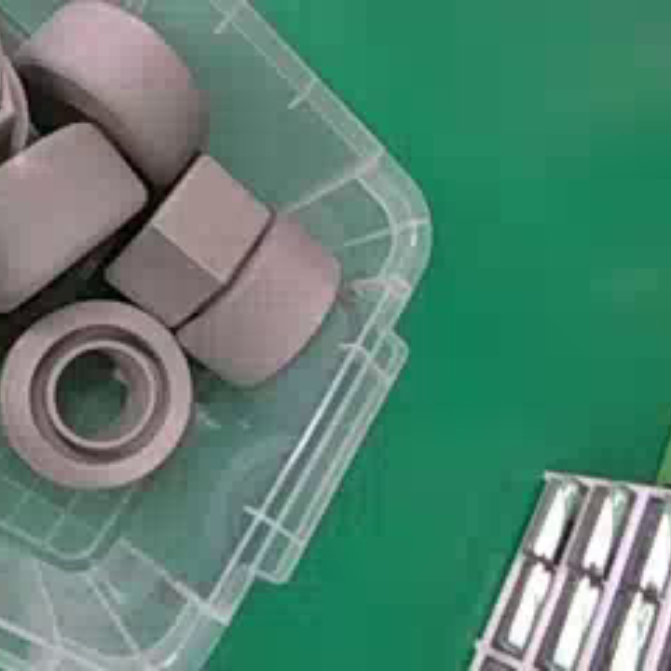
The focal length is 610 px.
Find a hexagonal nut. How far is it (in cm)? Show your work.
Position in the image: (174, 269)
Edge pixels: (143, 306), (242, 184)
Apparent size = √((242 − 143)² + (306 − 184)²) = 157 px
Real size ≈ 8.5 cm
Distance from the camera = focal length × real size / apparent size = 610 × 8.5 / 157 = 33.0 cm
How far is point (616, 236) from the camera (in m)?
0.627
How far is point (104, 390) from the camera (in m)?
0.363
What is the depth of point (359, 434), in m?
0.296
